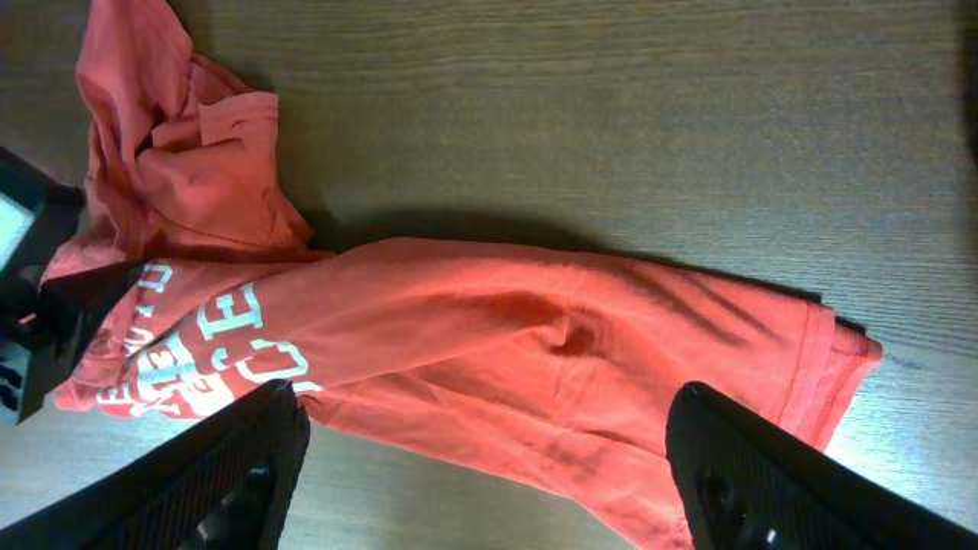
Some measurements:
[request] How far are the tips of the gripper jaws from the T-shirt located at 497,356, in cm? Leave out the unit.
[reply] 24.1
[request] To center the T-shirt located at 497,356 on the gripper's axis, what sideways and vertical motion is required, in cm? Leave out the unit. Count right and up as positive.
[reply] [0.7, -11.9]
